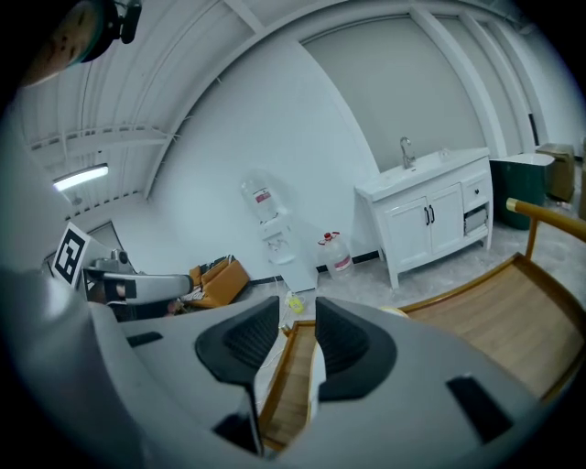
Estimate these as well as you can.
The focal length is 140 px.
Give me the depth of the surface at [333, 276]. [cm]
136.2 cm
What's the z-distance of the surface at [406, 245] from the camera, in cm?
77.3 cm
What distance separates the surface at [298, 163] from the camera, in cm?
125.1 cm
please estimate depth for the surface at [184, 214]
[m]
2.097 m
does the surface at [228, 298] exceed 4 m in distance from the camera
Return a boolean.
false
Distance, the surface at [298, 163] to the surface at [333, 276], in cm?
118.7 cm
